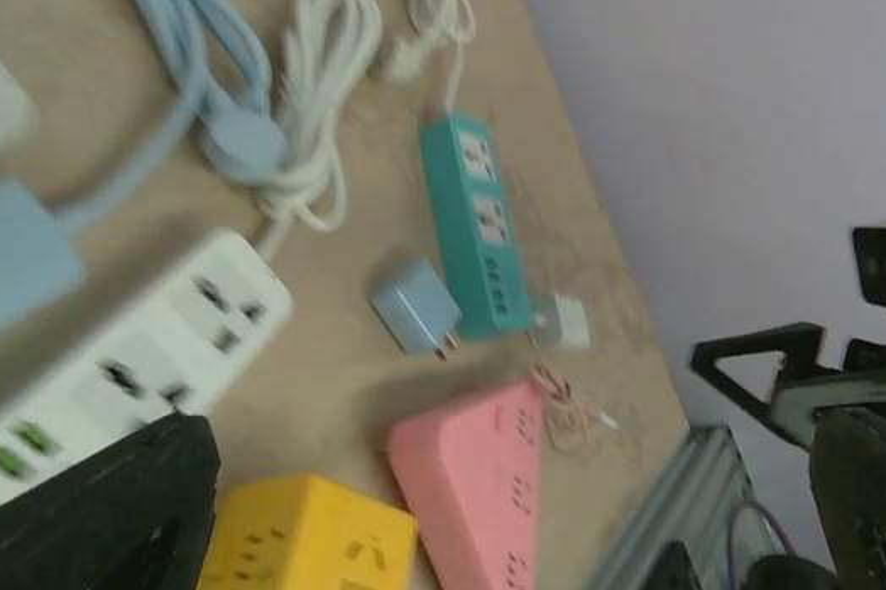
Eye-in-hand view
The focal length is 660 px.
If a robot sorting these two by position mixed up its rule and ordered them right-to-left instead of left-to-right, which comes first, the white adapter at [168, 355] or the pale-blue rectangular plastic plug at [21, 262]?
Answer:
the white adapter
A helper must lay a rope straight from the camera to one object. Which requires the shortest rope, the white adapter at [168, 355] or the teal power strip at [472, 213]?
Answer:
the white adapter
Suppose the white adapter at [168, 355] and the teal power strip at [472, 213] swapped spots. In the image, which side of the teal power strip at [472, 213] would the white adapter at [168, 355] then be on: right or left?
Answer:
right
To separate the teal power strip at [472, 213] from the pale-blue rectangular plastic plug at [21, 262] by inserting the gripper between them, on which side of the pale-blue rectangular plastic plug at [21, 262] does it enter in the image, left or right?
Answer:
right
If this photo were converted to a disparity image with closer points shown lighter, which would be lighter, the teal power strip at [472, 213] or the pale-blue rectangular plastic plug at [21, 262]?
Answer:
the pale-blue rectangular plastic plug
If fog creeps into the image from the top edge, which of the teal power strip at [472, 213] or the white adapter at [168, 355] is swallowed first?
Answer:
the teal power strip
